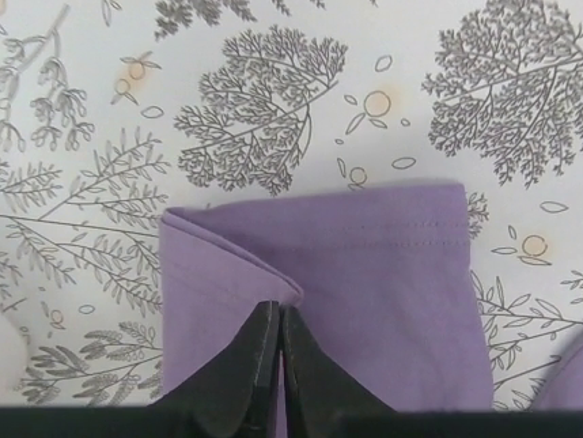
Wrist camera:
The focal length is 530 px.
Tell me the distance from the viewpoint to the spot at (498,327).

~185 mm.

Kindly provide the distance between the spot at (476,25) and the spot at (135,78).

~128 mm.

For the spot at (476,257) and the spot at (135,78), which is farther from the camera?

The spot at (135,78).

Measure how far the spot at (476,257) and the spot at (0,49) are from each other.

~212 mm.

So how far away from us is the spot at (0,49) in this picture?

~229 mm.

